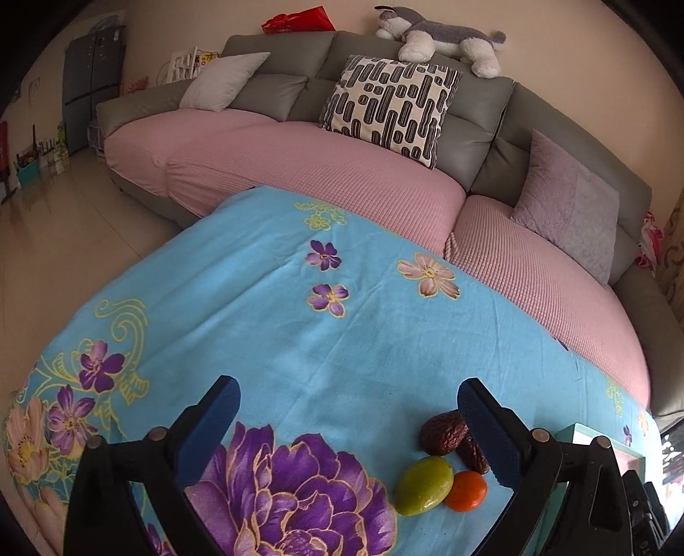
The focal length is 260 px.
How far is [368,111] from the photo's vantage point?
24.08 inches

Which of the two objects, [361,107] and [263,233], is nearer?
[263,233]

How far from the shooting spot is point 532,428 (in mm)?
209

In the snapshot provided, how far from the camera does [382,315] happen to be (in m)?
0.262

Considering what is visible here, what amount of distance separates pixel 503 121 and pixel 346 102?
0.589 meters

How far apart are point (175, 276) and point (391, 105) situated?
0.719 m

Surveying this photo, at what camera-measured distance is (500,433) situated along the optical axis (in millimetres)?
68

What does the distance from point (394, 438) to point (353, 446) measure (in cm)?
3.4

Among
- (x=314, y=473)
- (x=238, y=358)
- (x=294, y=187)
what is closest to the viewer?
(x=314, y=473)

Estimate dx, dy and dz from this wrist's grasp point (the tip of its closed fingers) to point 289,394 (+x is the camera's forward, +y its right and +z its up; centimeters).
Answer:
(5.9, -4.4, -3.6)

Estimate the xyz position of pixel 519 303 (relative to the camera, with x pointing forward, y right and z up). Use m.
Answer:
(0.373, 0.290, -0.002)

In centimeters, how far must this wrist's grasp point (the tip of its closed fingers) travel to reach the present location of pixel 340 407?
8.0

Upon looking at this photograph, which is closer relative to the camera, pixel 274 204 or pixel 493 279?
pixel 274 204

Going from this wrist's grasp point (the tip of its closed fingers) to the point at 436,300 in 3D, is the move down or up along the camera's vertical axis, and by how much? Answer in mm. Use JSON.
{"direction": "up", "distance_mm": 36}

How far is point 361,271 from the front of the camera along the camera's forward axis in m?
0.295

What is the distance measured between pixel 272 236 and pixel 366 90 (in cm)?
64.3

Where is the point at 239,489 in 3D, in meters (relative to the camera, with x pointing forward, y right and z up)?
(0.132, -0.072, -0.125)

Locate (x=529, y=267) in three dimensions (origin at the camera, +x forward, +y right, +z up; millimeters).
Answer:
(422, 359, 68)

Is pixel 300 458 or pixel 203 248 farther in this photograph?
pixel 203 248

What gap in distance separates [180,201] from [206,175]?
0.151 meters

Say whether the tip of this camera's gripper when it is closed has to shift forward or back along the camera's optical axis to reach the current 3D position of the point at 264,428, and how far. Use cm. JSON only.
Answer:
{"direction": "forward", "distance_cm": 3.6}

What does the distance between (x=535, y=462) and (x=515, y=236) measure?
0.603m

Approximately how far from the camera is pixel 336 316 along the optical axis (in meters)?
0.248

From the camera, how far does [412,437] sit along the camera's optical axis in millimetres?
189

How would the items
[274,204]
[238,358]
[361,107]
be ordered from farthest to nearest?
[361,107]
[274,204]
[238,358]

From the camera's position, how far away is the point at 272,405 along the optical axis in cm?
18.0

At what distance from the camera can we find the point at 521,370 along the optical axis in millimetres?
256
